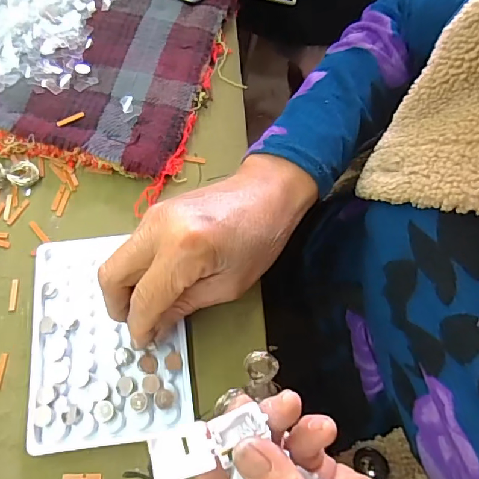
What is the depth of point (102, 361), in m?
0.279
